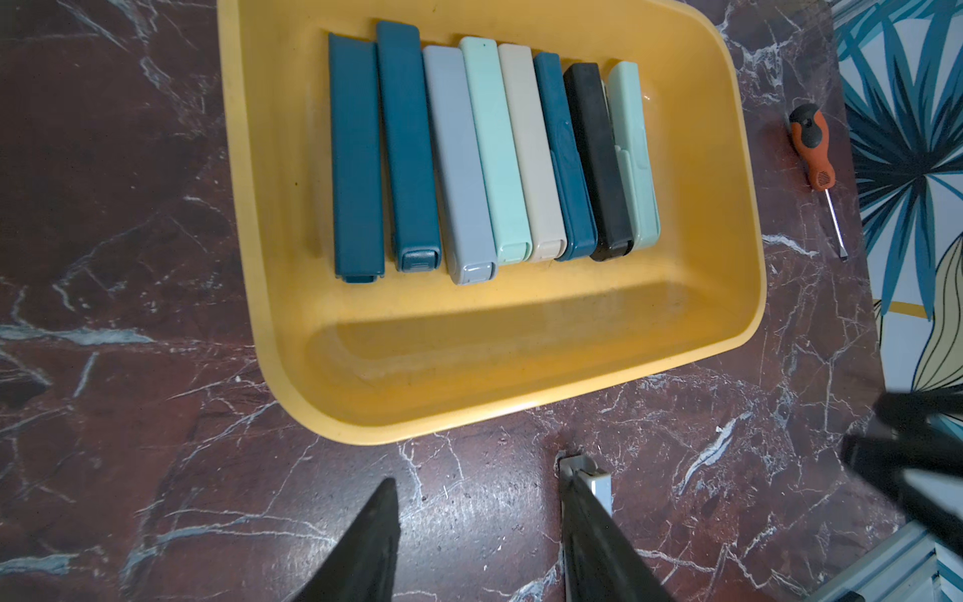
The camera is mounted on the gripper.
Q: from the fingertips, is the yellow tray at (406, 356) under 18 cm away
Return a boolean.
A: true
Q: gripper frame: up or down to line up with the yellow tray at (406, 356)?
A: down
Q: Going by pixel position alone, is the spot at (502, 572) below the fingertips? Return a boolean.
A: true
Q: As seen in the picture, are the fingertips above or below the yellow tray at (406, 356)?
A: below
